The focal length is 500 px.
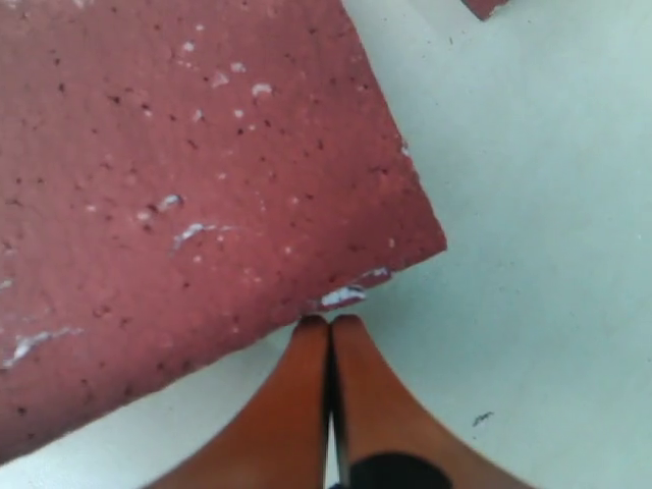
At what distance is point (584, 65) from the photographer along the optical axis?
19.5cm

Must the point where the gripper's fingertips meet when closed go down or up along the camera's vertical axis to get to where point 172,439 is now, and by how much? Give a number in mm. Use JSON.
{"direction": "down", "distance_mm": 31}

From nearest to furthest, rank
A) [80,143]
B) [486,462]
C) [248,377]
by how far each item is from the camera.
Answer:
1. [486,462]
2. [80,143]
3. [248,377]

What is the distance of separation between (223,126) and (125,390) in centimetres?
6.1

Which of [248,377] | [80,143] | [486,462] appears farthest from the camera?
[248,377]

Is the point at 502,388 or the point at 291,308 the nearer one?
the point at 291,308

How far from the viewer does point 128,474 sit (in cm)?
14.2

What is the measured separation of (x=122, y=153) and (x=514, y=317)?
13.6cm

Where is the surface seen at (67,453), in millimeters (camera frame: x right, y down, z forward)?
(-70, 64, 139)

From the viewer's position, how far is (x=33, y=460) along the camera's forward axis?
0.136 meters

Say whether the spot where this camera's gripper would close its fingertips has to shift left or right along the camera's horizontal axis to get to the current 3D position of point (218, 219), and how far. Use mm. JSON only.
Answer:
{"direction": "left", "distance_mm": 25}

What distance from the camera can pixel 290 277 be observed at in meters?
0.114

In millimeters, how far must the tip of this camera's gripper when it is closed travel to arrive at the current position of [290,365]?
30

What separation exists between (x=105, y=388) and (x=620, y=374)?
17.2 centimetres

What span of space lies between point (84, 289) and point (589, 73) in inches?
7.49

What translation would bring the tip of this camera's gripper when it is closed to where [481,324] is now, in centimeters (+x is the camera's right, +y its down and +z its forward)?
(5.2, 0.3, 5.1)

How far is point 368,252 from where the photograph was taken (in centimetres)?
11.7

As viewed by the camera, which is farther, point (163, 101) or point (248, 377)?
point (248, 377)

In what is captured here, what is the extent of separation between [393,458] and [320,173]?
6.8 cm

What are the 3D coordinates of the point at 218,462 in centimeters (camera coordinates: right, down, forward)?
(-1.3, 3.0, 6.3)

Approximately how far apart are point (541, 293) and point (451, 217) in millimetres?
43

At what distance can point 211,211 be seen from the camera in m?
0.113

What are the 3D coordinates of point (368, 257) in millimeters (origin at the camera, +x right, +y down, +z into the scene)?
(10, 8, 117)

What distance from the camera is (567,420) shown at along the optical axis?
0.578 feet

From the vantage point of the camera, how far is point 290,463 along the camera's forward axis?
0.206ft

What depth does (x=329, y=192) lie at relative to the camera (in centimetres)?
11.7

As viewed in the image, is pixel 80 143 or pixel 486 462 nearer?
pixel 486 462
